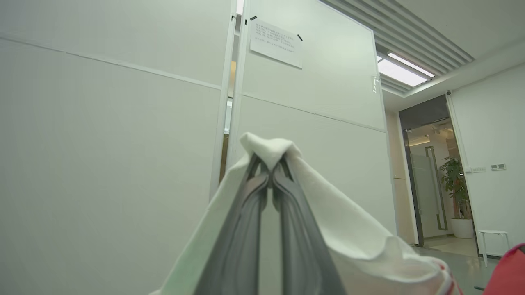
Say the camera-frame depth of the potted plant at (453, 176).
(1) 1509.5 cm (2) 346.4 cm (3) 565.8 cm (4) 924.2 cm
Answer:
(2)
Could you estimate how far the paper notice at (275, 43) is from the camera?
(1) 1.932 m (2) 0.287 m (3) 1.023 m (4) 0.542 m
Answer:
(3)
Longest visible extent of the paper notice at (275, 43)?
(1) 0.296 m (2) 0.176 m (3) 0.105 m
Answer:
(1)
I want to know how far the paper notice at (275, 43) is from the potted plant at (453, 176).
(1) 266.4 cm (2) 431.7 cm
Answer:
(2)
